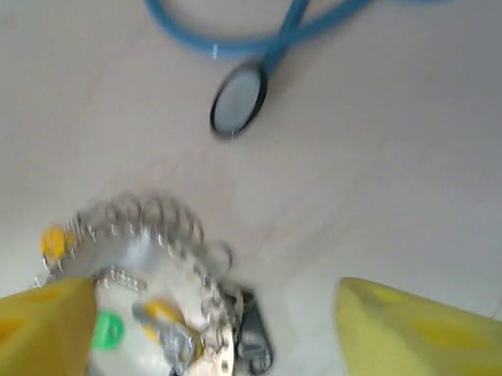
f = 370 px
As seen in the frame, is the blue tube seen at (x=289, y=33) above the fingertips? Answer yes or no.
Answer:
yes
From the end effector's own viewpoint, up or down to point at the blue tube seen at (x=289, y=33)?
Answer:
up
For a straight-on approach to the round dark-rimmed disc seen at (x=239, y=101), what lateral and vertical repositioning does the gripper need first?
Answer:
13 millimetres right, then 9 millimetres up
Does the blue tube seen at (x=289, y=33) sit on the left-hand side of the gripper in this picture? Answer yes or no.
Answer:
no
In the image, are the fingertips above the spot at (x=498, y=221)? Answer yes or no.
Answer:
no
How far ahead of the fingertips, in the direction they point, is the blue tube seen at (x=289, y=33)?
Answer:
approximately 148 millimetres
